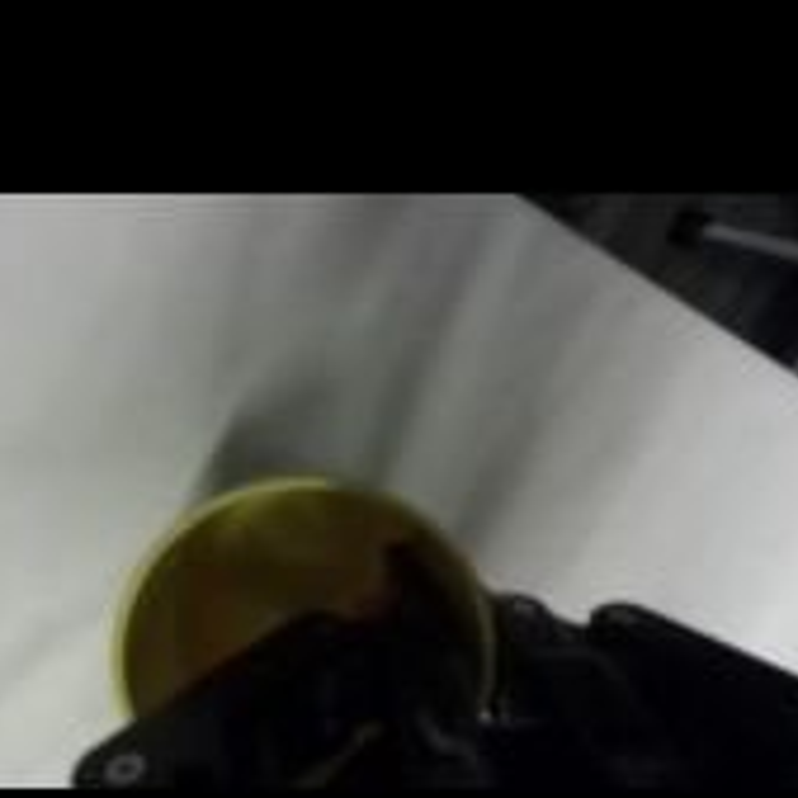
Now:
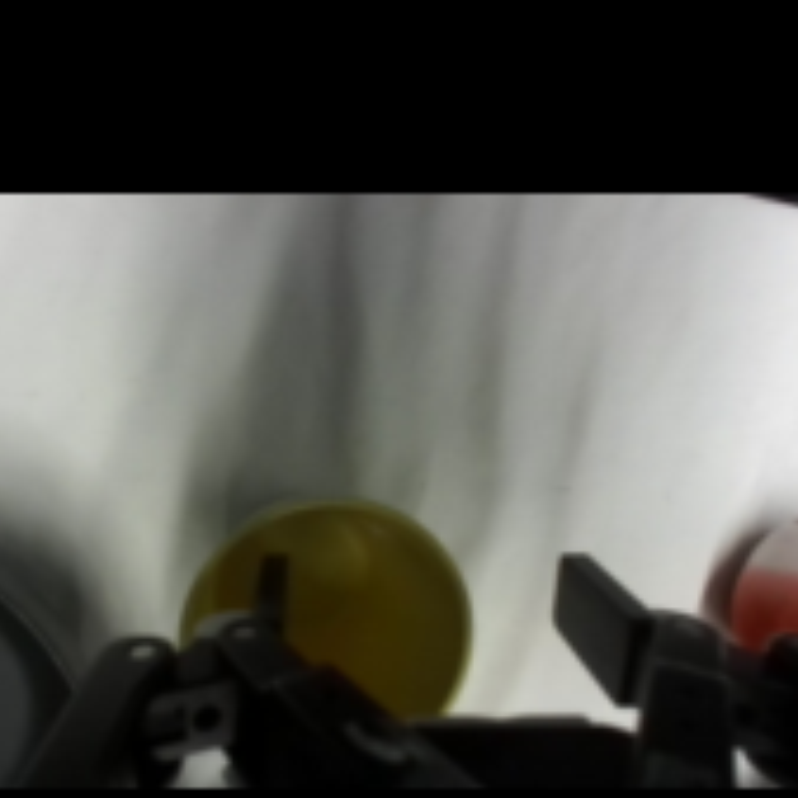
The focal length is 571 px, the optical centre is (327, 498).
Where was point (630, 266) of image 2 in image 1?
[584, 359]
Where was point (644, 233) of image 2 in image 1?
[610, 328]
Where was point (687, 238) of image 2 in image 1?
[654, 348]
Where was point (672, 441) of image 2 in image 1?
[572, 563]
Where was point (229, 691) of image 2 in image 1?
on the gripper
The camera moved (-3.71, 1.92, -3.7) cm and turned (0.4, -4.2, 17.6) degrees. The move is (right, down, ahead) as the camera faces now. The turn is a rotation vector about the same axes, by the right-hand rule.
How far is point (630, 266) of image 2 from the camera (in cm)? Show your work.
Match in image 1: (584, 359)
Lens distortion: small
Corrected for the turn = (584, 359) rotated by (-0.4, 4.2, -17.6) degrees = (579, 279)
Shift in x = 579 - 630 = -51 px
Pixels from centre = 579 - 327 = 252 px
Depth = (focal length * move right - pixels from centre * move ahead) / shift = (571 * (-3.71) - 252 * (-3.7)) / (-51) = (-2118.41 - (-932.4)) / (-51) = -1186.01 / (-51) = 23.3 cm
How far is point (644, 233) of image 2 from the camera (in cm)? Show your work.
Match in image 1: (610, 328)
Lens distortion: small
Corrected for the turn = (610, 328) rotated by (-0.4, 4.2, -17.6) degrees = (595, 240)
Shift in x = 595 - 644 = -49 px
Pixels from centre = 595 - 327 = 268 px
Depth = (focal length * move right - pixels from centre * move ahead) / shift = (571 * (-3.71) - 268 * (-3.7)) / (-49) = (-2118.41 - (-991.6)) / (-49) = -1126.81 / (-49) = 23.0 cm
